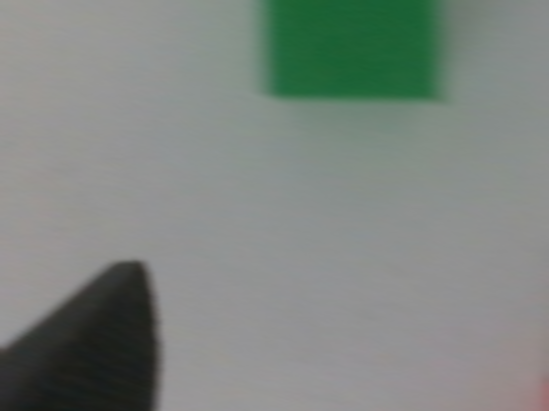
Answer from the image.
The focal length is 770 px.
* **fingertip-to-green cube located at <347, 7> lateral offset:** left by 1 cm
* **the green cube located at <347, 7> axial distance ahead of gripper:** 11 cm
